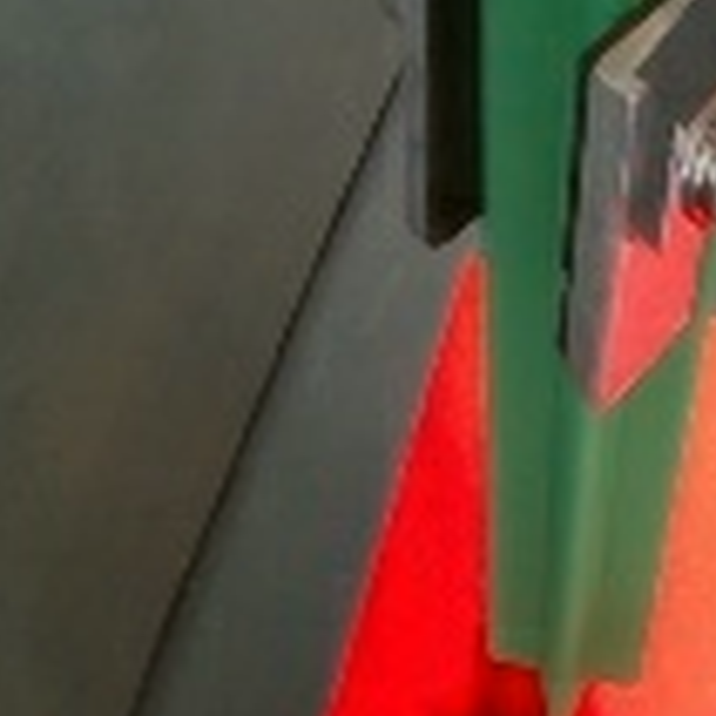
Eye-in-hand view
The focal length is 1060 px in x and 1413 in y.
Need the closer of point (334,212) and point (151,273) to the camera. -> Point (151,273) is closer to the camera.
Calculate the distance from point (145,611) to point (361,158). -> I'd say 17.5 centimetres.
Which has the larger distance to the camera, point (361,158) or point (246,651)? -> Point (361,158) is deeper.
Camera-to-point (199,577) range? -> The camera is 33.7 centimetres from point (199,577).
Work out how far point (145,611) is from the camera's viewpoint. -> 32.0 centimetres, roughly.
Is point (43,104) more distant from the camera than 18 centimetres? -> yes
